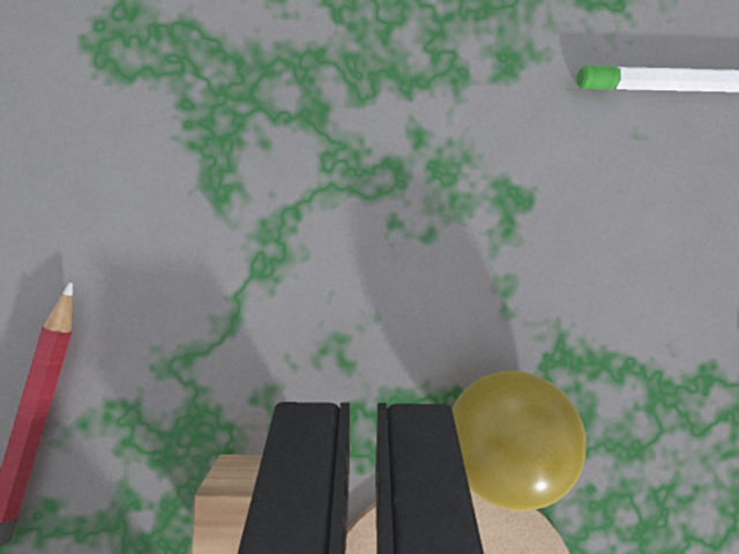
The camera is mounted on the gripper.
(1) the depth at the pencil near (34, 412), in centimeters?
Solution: 17.2 cm
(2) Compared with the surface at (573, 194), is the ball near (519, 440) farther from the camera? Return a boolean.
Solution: false
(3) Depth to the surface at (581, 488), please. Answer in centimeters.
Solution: 19.4 cm
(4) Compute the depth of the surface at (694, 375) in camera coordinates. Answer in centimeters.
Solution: 19.7 cm
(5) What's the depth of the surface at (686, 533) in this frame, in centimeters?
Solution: 19.7 cm
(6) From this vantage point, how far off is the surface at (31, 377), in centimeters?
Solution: 17.1 cm
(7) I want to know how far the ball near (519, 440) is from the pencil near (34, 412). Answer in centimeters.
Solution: 15.3 cm
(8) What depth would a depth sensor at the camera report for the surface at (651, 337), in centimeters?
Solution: 19.5 cm
